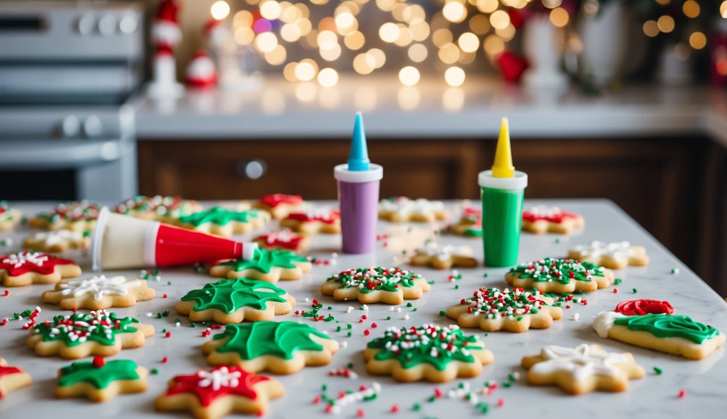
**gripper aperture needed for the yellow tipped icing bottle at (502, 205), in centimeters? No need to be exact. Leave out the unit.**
3

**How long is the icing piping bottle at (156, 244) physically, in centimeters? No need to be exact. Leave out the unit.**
12

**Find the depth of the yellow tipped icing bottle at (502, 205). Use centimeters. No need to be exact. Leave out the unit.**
86

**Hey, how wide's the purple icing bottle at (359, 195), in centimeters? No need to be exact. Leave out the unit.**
3

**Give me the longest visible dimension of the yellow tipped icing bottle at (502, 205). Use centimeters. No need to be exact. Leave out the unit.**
10

